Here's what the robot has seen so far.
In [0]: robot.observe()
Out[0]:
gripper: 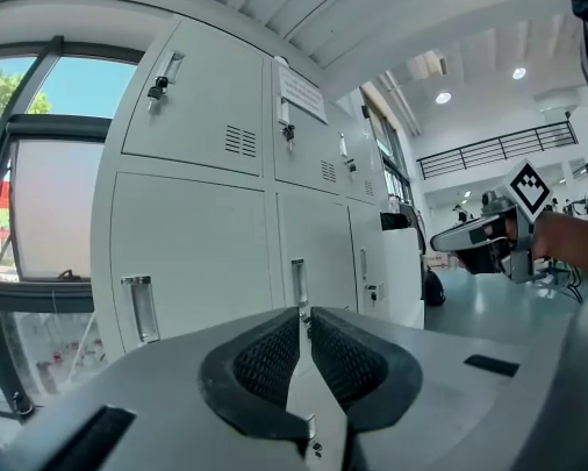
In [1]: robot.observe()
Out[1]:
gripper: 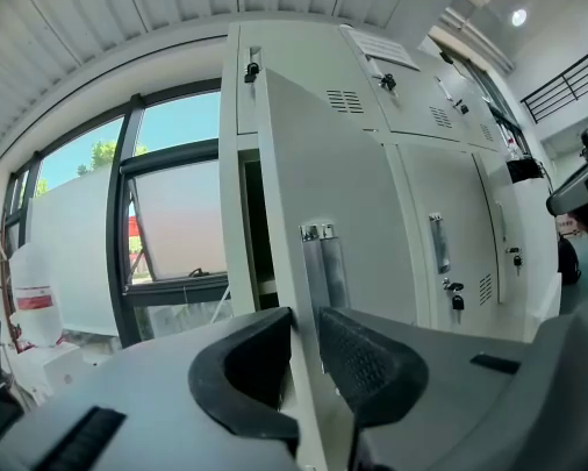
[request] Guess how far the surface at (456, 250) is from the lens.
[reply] Roughly 0.28 metres.
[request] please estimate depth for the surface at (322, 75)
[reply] Roughly 0.29 metres.
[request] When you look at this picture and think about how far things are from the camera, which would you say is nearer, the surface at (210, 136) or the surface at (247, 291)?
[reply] The surface at (247, 291).
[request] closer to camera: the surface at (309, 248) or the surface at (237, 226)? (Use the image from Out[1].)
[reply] The surface at (309, 248).
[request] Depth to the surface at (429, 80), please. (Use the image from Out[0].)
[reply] Roughly 3.11 metres.
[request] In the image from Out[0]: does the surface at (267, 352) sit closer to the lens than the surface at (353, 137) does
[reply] Yes.
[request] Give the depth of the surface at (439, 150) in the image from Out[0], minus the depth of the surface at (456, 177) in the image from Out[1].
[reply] 4.16 metres.
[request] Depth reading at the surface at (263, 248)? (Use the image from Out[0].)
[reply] Roughly 0.35 metres.
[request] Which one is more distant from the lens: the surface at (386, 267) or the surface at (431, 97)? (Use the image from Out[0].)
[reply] The surface at (431, 97).
